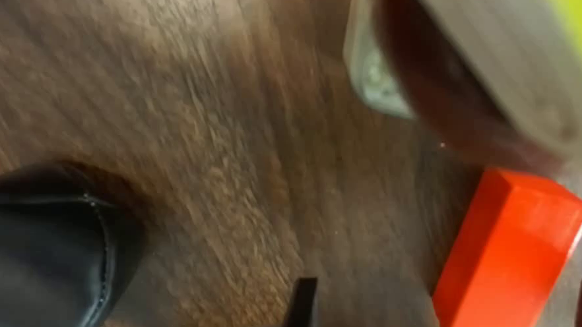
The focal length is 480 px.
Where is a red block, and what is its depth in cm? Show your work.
Location: (509, 264)
Opposite edges: (453, 242), (555, 284)
Size in pixels = sqrt((555 - 453)**2 + (284 - 242)**2) = 110 px
Actual size ~ 3.9 cm
Depth = focal length * actual size / size in pixels = 480 * 3.9 / 110 = 17.0 cm
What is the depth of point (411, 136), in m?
0.170
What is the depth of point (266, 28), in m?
0.153
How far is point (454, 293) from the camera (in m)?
0.175
